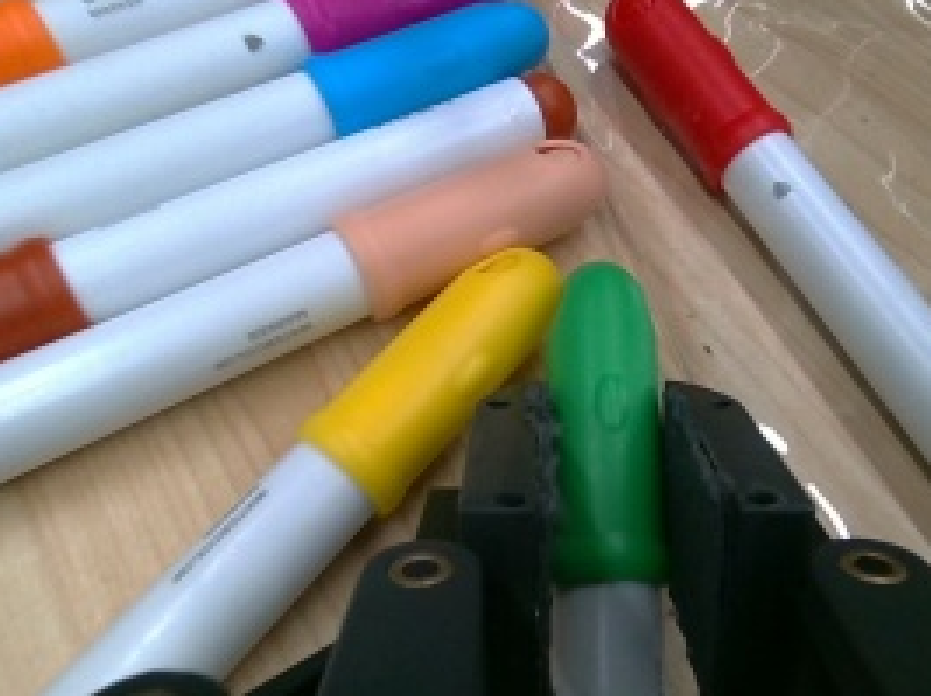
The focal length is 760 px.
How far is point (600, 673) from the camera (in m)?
0.08
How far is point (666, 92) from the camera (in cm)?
14.3
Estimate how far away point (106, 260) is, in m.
0.11
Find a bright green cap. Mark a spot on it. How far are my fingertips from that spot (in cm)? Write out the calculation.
Where the fingertips would meet: pixel (601, 436), depth ~ 11.2 cm
Bright green cap: pixel (600, 341), depth ~ 9.3 cm
Forward = object depth - fingertip depth = 9.3 - 11.2 = -1.9 cm
Right of the fingertips ~ -0.2 cm
Down from the fingertips ~ -1.3 cm
Total distance = sqrt(forward**2 + right**2 + down**2) = sqrt((-1.9)**2 + (-0.2)**2 + (-1.3)**2) = 2.3 cm
